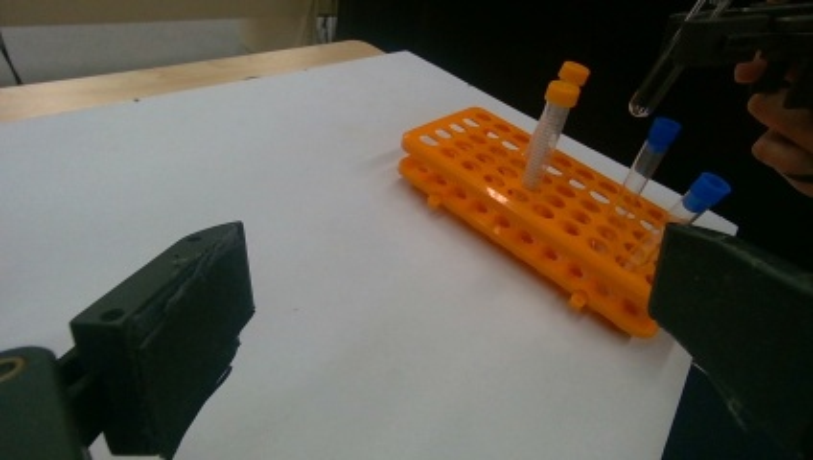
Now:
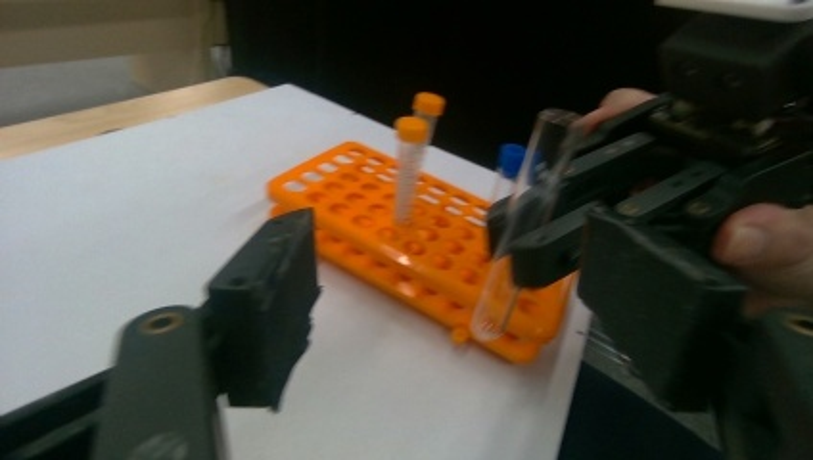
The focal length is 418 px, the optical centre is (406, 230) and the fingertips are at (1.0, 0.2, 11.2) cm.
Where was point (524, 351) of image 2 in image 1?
[642, 327]
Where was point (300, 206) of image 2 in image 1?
[433, 158]
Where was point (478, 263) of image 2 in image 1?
[603, 234]
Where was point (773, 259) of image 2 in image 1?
out of view
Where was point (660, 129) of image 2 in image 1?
out of view
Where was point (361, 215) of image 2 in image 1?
[491, 175]
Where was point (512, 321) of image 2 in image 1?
[636, 293]
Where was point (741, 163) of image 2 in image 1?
out of view
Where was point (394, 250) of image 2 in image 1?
[523, 210]
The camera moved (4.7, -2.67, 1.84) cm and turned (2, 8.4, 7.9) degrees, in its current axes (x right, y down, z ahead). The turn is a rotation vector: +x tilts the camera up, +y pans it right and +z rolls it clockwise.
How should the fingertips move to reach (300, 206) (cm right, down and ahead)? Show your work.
Same point in image 1: (433, 158)
Lens distortion: small
Corrected for the turn = (433, 158) rotated by (-2, -8.4, -7.9) degrees = (363, 174)
Parallax in x = 363 - 300 = 63 px
Pixels from centre = 363 - 406 = -43 px
Depth = (focal length * move right - pixels from centre * move ahead) / parallax = (418 * 4.7 - (-43) * 1.84) / 63 = (1964.6 - (-79.12)) / 63 = 2043.72 / 63 = 32.4 cm
Right of the camera = (x - centre x) * depth / focal length = (300 - 406) * 32.4 / 418 = -8.2 cm
Down from the camera = (y - centre y) * depth / focal length = (206 - 230) * 32.4 / 418 = -1.9 cm
Offset = (right, down, depth) - fingertips = (-8.2, -1.9, 32.4) - (1.0, 0.2, 11.2) = (-9.2, -2.1, 21.2) cm
Would closing now pinch that exact spot? no
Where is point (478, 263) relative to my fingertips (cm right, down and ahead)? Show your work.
Same point in image 1: (603, 234)
Lens distortion: small
Corrected for the turn = (603, 234) rotated by (-2, -8.4, -7.9) degrees = (532, 226)
Parallax in x = 532 - 478 = 54 px
Pixels from centre = 532 - 406 = 126 px
Depth = (focal length * move right - pixels from centre * move ahead) / parallax = (418 * 4.7 - 126 * 1.84) / 54 = (1964.6 - 231.84) / 54 = 1732.76 / 54 = 32.1 cm
Right of the camera = (x - centre x) * depth / focal length = (478 - 406) * 32.1 / 418 = 5.5 cm
Down from the camera = (y - centre y) * depth / focal length = (263 - 230) * 32.1 / 418 = 2.5 cm
Offset = (right, down, depth) - fingertips = (5.5, 2.5, 32.1) - (1.0, 0.2, 11.2) = (4.5, 2.3, 20.9) cm
Would closing now pinch that exact spot? no
